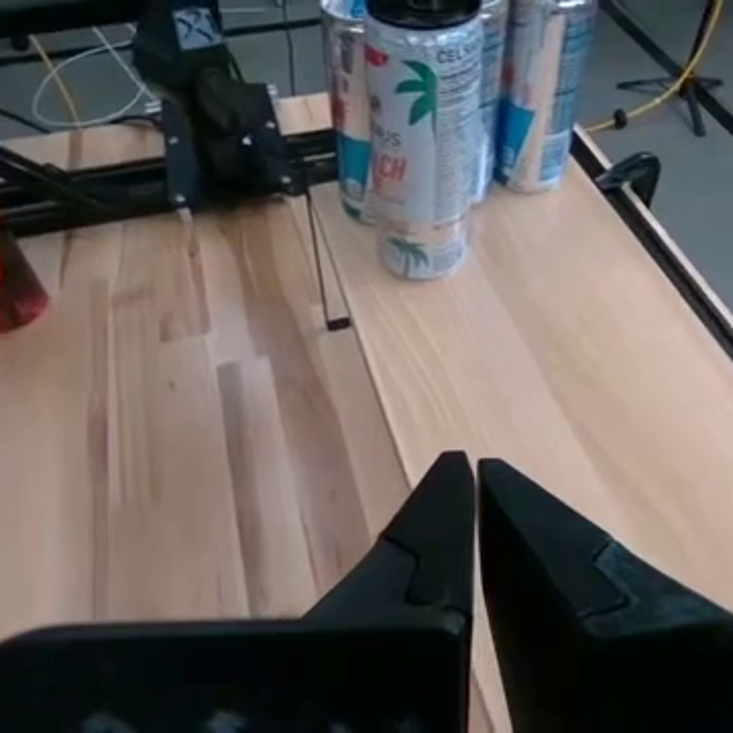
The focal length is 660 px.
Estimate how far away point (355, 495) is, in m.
0.482
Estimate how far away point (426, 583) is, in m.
0.064
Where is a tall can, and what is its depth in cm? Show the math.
Pixel: (424, 123)
Edges: (371, 141), (481, 138)
Apparent span = sqrt((481 - 371)**2 + (141 - 138)**2) = 110 px
True span ~ 5.7 cm
Depth = focal length * true span / apparent span = 660 * 5.7 / 110 = 34.2 cm
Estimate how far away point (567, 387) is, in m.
0.361
